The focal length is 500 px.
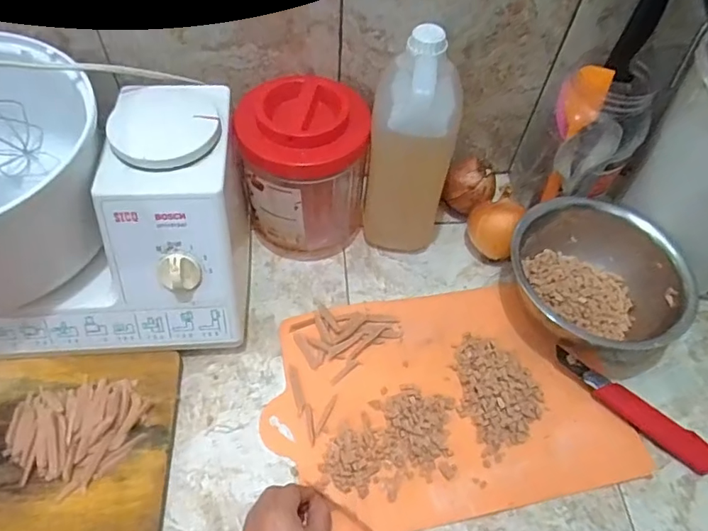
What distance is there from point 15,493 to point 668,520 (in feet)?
1.990

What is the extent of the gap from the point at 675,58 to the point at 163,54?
0.550 m

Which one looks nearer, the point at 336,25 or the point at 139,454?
the point at 139,454

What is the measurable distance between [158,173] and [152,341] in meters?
0.177

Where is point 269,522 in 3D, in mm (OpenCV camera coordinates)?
(-67, 202, 396)

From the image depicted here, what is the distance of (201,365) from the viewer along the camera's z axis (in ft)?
1.780

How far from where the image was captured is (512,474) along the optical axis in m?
0.494

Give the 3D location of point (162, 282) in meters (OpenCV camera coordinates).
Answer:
(-0.184, 0.016, 0.485)

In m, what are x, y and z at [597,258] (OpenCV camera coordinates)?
(0.310, -0.009, 0.640)

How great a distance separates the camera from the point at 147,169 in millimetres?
449

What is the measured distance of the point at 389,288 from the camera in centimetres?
61.1

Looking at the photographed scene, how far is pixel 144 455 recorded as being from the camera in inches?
18.59

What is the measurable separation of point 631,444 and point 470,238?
11.04 inches

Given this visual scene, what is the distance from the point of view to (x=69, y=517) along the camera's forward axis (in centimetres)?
44.2

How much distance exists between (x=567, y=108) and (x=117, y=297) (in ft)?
1.730

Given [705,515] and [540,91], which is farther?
[540,91]

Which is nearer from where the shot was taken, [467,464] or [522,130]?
[467,464]

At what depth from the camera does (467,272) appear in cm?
62.8

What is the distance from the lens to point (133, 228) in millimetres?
456

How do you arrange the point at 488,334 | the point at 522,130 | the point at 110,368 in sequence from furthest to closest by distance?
1. the point at 522,130
2. the point at 488,334
3. the point at 110,368

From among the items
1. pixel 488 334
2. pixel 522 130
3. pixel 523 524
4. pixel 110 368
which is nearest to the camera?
pixel 523 524

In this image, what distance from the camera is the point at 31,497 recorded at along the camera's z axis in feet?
1.475

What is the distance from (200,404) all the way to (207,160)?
0.247m
